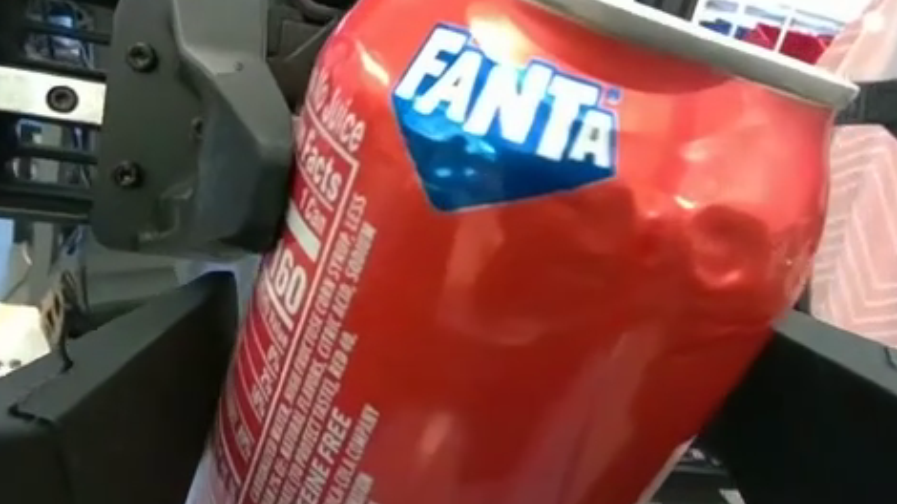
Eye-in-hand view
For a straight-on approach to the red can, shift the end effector 0.5 centimetres to the right and 2.4 centimetres up.
